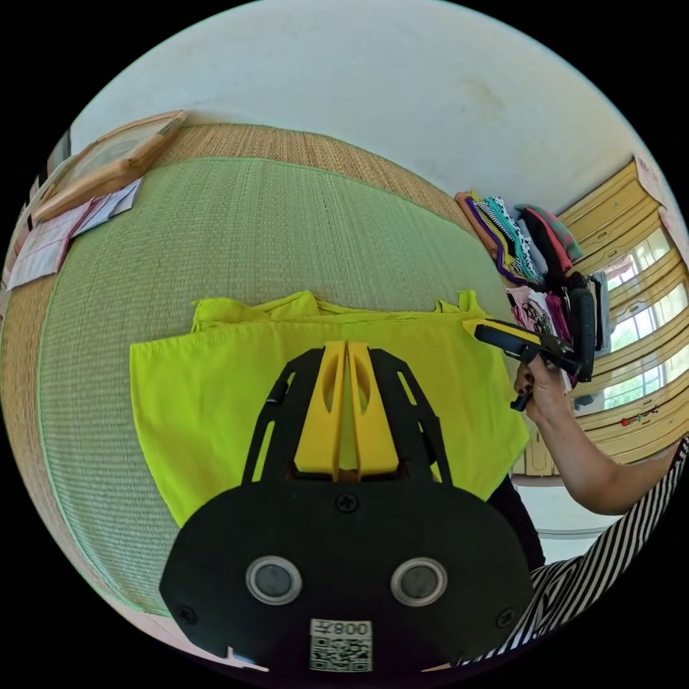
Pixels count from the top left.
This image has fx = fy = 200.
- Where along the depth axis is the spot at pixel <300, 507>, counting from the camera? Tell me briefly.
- 4.5 centimeters from the camera.
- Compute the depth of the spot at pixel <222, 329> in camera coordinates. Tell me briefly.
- Somewhere near 15.8 centimeters.
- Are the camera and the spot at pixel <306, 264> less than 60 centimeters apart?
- Yes.
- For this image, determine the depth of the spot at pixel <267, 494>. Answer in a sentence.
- The spot at pixel <267, 494> sits about 4.7 centimeters away.
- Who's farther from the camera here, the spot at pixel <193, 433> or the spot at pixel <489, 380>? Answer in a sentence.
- The spot at pixel <489, 380> lies farther out.
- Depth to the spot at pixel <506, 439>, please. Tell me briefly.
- About 32.4 centimeters from the camera.
